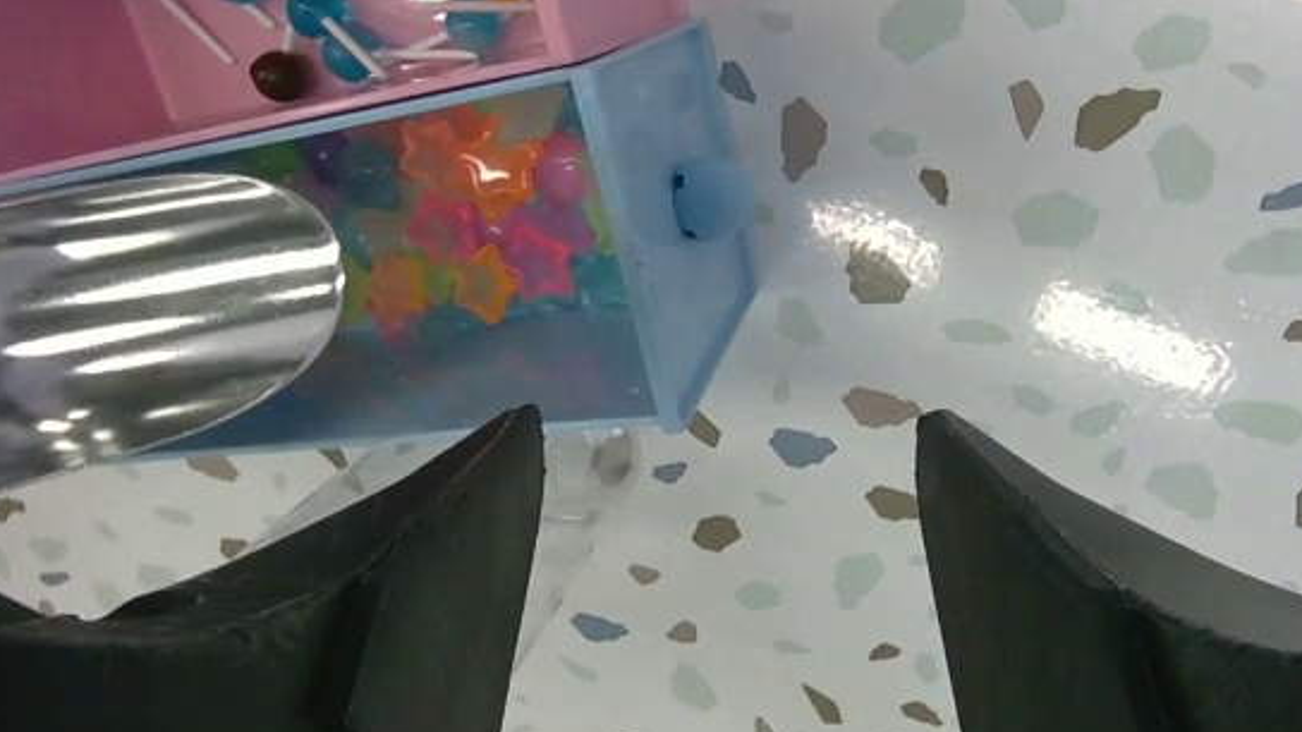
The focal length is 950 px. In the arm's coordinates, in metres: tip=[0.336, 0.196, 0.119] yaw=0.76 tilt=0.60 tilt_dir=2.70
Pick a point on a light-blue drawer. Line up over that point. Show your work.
Light-blue drawer: pixel (692, 293)
Spot straight below the gripper: (828, 261)
Error right in the picture: about -0.023 m
Error up in the picture: about 0.004 m
Picture right, in the arm's axes = (cos(yaw), sin(yaw)) = (cos(0.76), sin(0.76)) = (0.725, 0.689)
Picture up, in the arm's axes = (-sin(yaw), cos(yaw)) = (-0.689, 0.725)
Move = error right * picture right + error up * picture up = -0.023 * (0.725, 0.689) + 0.004 * (-0.689, 0.725) = (-0.019, -0.013) m
New position = tip + move = (0.336, 0.196) + (-0.019, -0.013) = (0.317, 0.183) m
Length of the move = sqrt((-0.019)^2 + (-0.013)^2) = 0.023 m
Already lined up (within 0.02 m)? 0.023 >= 0.02, so no
